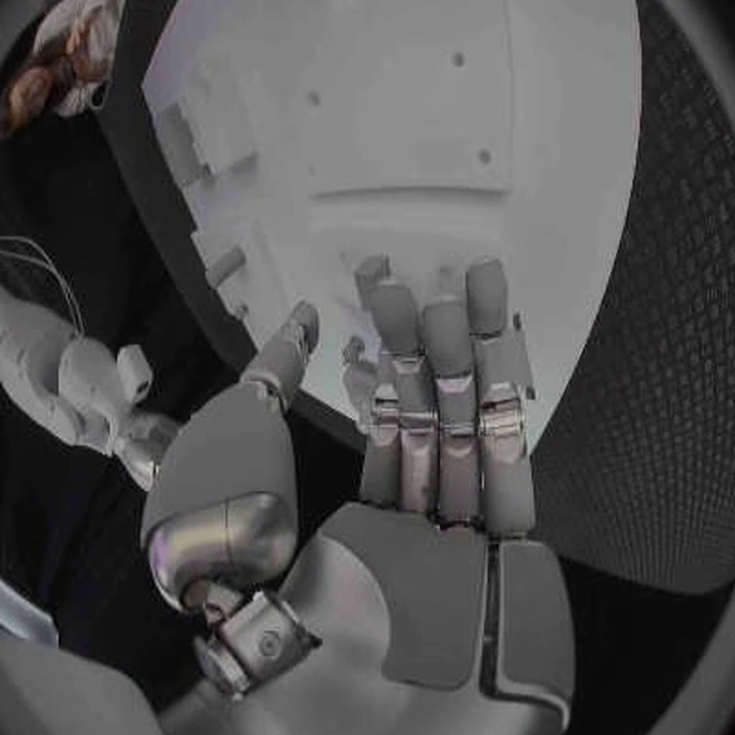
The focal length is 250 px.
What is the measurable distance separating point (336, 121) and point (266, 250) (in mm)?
122

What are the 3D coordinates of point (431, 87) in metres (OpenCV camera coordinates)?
(0.025, -0.082, 0.068)

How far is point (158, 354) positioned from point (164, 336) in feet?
0.280

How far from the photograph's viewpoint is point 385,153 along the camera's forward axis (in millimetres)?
94

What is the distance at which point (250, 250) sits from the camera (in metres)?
0.192

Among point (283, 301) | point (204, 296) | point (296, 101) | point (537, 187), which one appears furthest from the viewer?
point (204, 296)

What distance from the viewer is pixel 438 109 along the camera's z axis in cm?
7.2

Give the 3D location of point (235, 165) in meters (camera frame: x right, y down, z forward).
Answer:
(-0.102, -0.126, 0.153)

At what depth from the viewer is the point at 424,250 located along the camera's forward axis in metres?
0.114

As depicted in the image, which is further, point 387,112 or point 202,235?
point 202,235

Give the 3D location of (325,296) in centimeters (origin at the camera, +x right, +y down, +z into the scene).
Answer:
(-3.3, -4.5, 19.2)

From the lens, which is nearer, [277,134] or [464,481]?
[464,481]

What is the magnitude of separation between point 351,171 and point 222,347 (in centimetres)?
59.3

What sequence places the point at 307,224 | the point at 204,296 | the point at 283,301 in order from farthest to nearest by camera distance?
the point at 204,296 → the point at 283,301 → the point at 307,224

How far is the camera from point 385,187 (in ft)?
0.369

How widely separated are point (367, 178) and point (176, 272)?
1.803ft

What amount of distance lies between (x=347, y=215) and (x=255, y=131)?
0.265 feet

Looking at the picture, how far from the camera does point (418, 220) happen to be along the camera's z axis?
0.364 ft

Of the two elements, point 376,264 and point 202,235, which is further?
point 202,235

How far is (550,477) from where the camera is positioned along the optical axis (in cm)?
17.5

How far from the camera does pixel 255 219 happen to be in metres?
0.179

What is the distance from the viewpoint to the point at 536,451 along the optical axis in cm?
16.7

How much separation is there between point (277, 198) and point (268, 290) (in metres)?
0.079
